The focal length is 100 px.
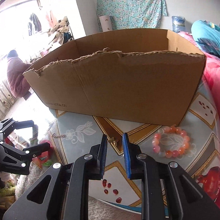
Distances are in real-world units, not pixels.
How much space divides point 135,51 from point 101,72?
220 millimetres

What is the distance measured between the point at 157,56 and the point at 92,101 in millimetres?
109

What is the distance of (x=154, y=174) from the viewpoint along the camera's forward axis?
55 millimetres

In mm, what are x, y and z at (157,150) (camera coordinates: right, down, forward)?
(62, 53, 117)

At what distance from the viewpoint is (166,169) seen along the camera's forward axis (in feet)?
0.20

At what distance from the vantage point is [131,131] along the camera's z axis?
152 mm

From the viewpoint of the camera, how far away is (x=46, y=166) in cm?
13.6

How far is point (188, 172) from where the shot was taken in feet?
0.28

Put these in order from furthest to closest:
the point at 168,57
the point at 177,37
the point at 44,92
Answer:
the point at 44,92 → the point at 177,37 → the point at 168,57

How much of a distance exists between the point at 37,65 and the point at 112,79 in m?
0.21

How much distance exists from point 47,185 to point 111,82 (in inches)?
4.49

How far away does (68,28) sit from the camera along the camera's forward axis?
4.809ft

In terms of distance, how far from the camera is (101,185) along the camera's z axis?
10.8 cm

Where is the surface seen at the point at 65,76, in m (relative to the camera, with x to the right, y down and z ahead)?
(-0.059, -0.045, 0.125)

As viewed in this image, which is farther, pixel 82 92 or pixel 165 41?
pixel 165 41

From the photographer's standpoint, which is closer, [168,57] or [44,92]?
[168,57]

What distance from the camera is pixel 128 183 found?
103 millimetres
